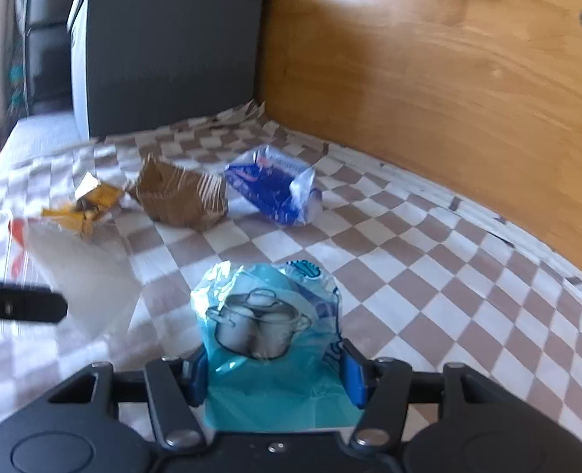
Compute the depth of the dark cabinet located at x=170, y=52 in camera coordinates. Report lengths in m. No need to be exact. 0.49 meters
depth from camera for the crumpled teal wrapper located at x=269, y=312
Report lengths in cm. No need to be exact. 11 centimeters
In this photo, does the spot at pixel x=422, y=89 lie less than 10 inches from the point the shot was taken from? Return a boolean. false
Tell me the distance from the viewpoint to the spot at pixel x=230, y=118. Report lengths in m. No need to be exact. 0.62 meters
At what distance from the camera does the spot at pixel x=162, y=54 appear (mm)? 483 millimeters
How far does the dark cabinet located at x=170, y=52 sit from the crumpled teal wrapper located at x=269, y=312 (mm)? 564 millimeters
